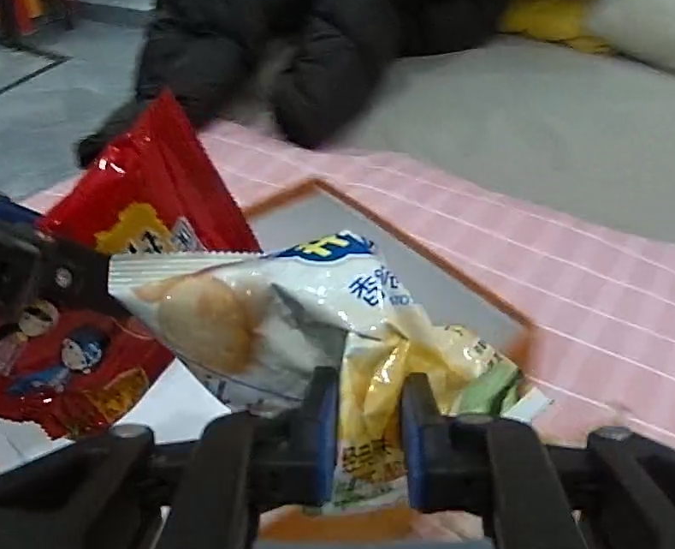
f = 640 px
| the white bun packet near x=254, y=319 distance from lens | 150 mm |
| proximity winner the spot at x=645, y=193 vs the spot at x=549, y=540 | the spot at x=549, y=540 |
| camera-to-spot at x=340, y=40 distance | 716 mm |
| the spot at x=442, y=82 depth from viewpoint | 833 mm |
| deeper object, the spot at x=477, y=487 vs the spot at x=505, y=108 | the spot at x=505, y=108 |
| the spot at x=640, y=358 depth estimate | 460 mm |
